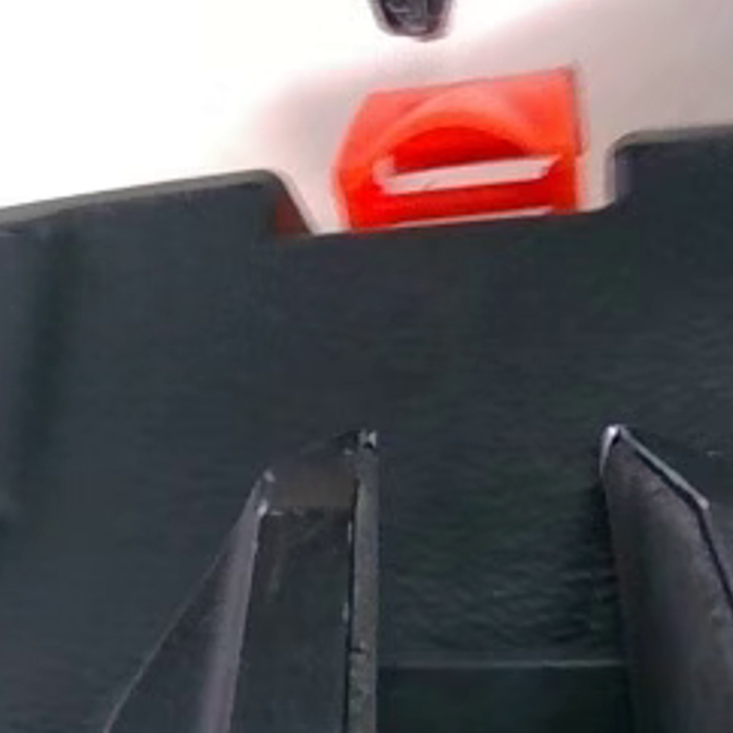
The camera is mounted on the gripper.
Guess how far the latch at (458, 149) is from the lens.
The camera is 13.0 centimetres from the latch at (458, 149).
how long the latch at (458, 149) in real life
around 2.8 centimetres
